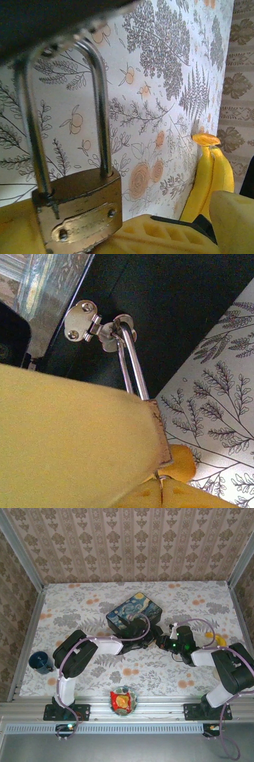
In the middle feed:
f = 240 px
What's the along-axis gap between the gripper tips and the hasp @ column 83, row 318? 6.3 cm
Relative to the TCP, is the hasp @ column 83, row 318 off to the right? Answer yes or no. no
